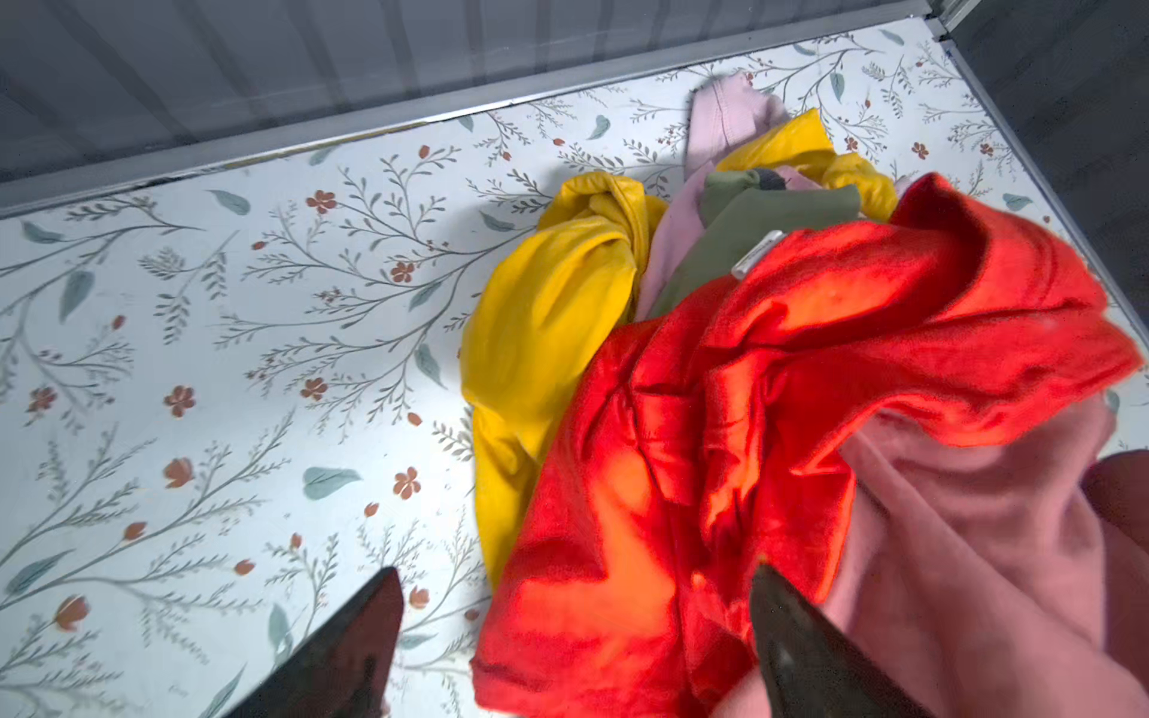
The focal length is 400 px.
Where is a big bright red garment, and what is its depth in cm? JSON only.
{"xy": [935, 315], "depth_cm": 13.7}
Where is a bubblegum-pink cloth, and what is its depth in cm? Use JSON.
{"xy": [983, 569], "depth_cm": 11.9}
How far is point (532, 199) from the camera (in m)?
0.307
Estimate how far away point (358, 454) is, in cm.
24.6
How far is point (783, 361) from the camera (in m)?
0.156
